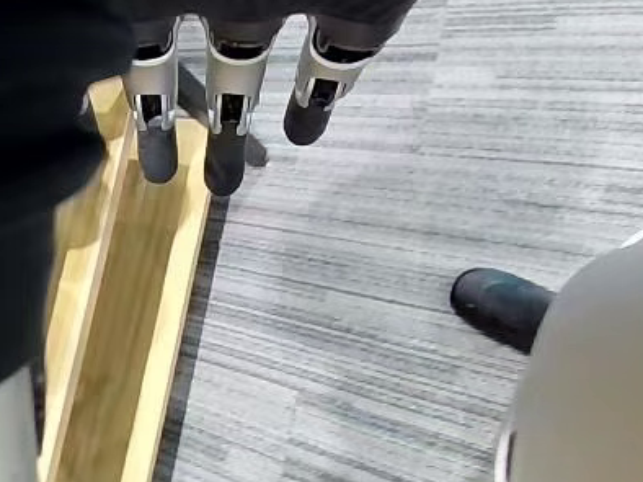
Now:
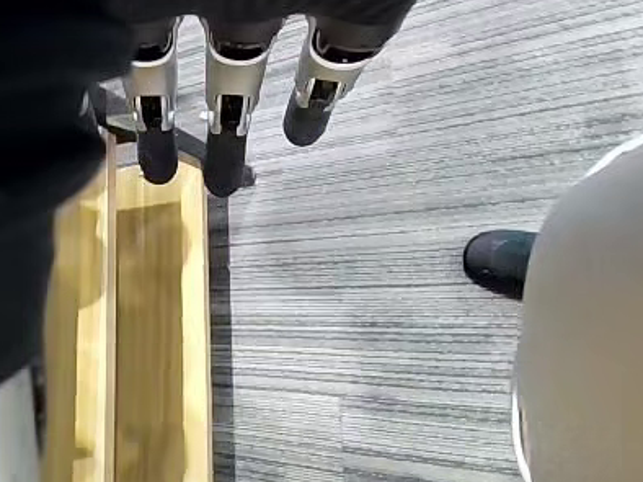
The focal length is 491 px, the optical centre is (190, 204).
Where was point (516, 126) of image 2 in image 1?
[537, 173]
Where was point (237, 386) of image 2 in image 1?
[201, 359]
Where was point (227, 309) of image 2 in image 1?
[208, 283]
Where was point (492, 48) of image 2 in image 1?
[535, 89]
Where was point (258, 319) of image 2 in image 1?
[237, 299]
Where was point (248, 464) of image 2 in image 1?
[194, 434]
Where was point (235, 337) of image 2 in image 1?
[210, 311]
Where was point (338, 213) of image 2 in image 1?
[341, 215]
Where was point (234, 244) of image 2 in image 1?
[230, 221]
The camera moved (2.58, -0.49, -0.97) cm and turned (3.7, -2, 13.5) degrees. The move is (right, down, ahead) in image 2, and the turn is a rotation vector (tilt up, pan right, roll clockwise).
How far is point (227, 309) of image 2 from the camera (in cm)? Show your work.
Match in image 1: (208, 283)
Lens distortion: small
Without the rotation = (208, 283) rotated by (-3.7, 2, -13.5) degrees = (247, 307)
Parallax in x = 247 − 227 = 20 px
Pixels from centre = 247 − 190 = 57 px
Depth = (focal length × move right − pixels from centre × move ahead) ÷ parallax = (491 × 2.58 − 57 × (-0.97)) ÷ 20 = (1266.78 − (-55.29)) ÷ 20 = 1322.07 ÷ 20 = 66.1 cm
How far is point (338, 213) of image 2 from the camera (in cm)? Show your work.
Match in image 1: (341, 215)
Lens distortion: small
Without the rotation = (341, 215) rotated by (-3.7, 2, -13.5) degrees = (362, 209)
Parallax in x = 362 − 338 = 24 px
Pixels from centre = 362 − 190 = 172 px
Depth = (focal length × move right − pixels from centre × move ahead) ÷ parallax = (491 × 2.58 − 172 × (-0.97)) ÷ 24 = (1266.78 − (-166.84)) ÷ 24 = 1433.62 ÷ 24 = 59.7 cm
